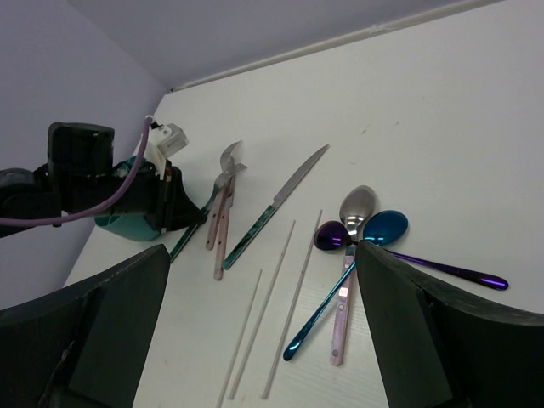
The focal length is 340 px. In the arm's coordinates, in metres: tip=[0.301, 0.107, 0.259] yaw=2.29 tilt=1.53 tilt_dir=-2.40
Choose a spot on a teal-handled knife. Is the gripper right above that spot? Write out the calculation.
Teal-handled knife: pixel (290, 186)
Spot straight below the gripper: (410, 354)
Error right in the picture: about -0.108 m
Error up in the picture: about 0.239 m
Picture right, in the arm's axes = (cos(yaw), sin(yaw)) = (cos(2.29), sin(2.29)) = (-0.659, 0.752)
Picture up, in the arm's axes = (-sin(yaw), cos(yaw)) = (-0.752, -0.659)
Move = error right * picture right + error up * picture up = -0.108 * (-0.659, 0.752) + 0.239 * (-0.752, -0.659) = (-0.109, -0.239) m
New position = tip + move = (0.301, 0.107) + (-0.109, -0.239) = (0.192, -0.132) m
Distance to move = sqrt((-0.109)^2 + (-0.239)^2) = 0.263 m
Lined up (within 0.02 m)? 0.263 >= 0.02, so no
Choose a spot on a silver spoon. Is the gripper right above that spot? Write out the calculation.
Silver spoon: pixel (358, 206)
Spot straight below the gripper: (410, 354)
Error right in the picture: about -0.013 m
Error up in the picture: about 0.158 m
Picture right, in the arm's axes = (cos(yaw), sin(yaw)) = (cos(2.29), sin(2.29)) = (-0.659, 0.752)
Picture up, in the arm's axes = (-sin(yaw), cos(yaw)) = (-0.752, -0.659)
Move = error right * picture right + error up * picture up = -0.013 * (-0.659, 0.752) + 0.158 * (-0.752, -0.659) = (-0.110, -0.114) m
New position = tip + move = (0.301, 0.107) + (-0.110, -0.114) = (0.191, -0.007) m
Distance to move = sqrt((-0.110)^2 + (-0.114)^2) = 0.158 m
Lined up (within 0.02 m)? 0.158 >= 0.02, so no
